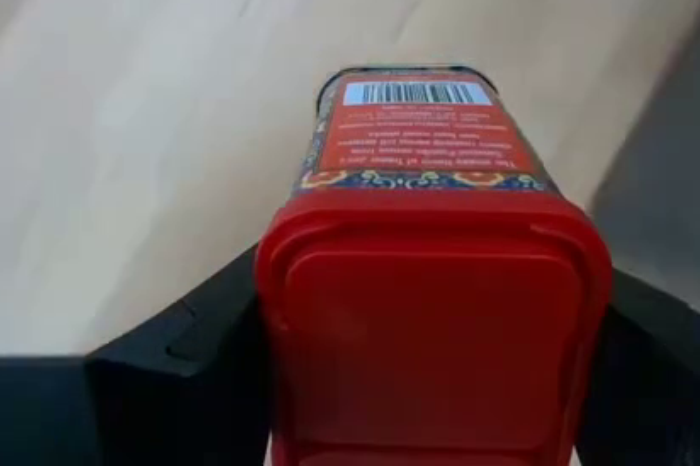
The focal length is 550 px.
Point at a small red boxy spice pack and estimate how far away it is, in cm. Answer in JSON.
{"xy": [435, 269], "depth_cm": 7.0}
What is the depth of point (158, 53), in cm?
23.6
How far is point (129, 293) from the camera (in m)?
0.232
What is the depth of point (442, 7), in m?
0.257
